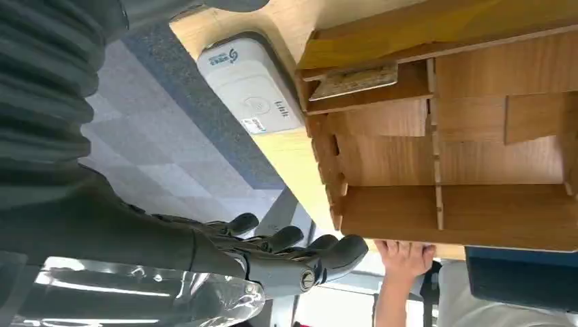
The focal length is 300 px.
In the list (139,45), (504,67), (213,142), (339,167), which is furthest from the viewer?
(213,142)

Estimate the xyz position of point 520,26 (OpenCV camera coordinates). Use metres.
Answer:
(0.140, -0.084, 0.177)

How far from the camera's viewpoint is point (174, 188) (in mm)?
2644

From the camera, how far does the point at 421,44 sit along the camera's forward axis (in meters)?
0.204

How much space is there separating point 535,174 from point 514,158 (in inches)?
0.97

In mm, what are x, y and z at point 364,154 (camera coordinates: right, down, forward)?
(77, -11, 306)

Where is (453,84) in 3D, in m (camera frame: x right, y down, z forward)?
(0.125, -0.062, 0.223)

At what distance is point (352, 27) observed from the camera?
0.257 meters

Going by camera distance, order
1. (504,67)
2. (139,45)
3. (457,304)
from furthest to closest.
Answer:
(139,45) > (457,304) > (504,67)

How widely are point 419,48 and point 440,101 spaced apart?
55 millimetres

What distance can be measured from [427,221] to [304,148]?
0.207 metres

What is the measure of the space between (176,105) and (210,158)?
0.490m

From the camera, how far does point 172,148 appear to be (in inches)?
81.92

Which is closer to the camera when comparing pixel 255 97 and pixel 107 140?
pixel 255 97

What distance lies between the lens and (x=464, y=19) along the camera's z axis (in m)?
0.202

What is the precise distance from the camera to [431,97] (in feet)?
0.686

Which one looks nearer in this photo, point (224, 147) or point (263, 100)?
point (263, 100)

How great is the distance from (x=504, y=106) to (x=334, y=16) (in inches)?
6.22

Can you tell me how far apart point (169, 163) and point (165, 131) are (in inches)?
16.87

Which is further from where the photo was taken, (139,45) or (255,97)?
(139,45)

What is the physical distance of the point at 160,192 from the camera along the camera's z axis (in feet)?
9.241

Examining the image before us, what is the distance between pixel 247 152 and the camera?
1.876 metres

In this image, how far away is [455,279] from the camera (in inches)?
34.33
